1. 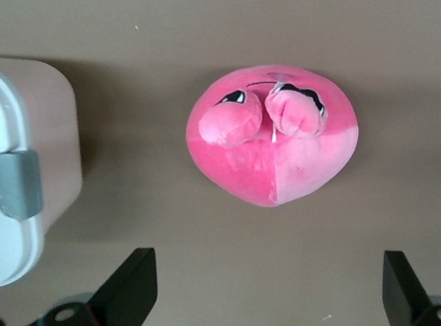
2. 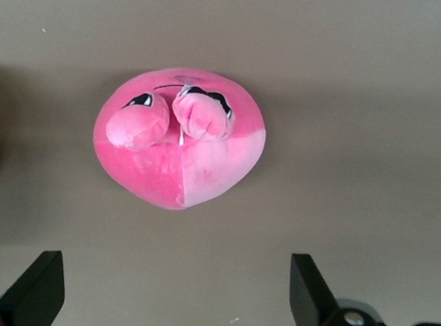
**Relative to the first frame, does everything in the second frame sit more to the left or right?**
left

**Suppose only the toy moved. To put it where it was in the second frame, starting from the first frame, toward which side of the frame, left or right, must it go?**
left

